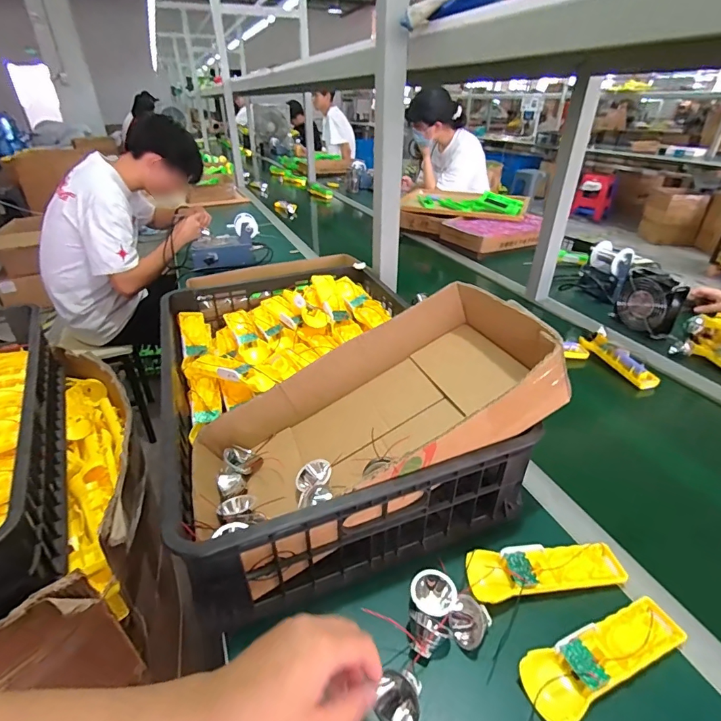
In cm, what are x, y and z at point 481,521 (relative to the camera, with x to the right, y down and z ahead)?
(14.6, 19.4, 49.9)

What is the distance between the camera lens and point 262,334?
76.1 cm

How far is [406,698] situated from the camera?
1.176 ft

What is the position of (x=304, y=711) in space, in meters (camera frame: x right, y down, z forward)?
(-0.037, 0.229, 0.271)

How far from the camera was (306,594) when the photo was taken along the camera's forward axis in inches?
17.15

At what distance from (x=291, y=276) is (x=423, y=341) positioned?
16.23 inches

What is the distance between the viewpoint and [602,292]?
40.29 inches

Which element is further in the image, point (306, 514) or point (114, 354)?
point (114, 354)

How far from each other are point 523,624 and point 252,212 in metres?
1.791

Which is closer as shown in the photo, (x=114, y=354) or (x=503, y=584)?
(x=503, y=584)

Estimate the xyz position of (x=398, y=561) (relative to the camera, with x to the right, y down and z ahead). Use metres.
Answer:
(0.043, 0.226, 0.467)

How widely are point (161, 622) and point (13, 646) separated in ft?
0.934

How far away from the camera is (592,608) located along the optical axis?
0.426 metres

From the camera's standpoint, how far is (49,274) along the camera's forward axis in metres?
1.254

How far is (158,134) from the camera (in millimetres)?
1311

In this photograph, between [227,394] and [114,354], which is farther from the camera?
[114,354]

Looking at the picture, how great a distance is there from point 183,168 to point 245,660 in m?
1.504

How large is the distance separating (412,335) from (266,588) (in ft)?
1.177

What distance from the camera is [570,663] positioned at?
14.41 inches

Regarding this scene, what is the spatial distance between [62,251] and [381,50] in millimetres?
1097

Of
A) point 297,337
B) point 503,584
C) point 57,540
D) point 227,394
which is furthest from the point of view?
point 297,337

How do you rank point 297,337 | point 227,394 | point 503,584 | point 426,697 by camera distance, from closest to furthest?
point 426,697 < point 503,584 < point 227,394 < point 297,337

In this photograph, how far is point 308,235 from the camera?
2.536 meters
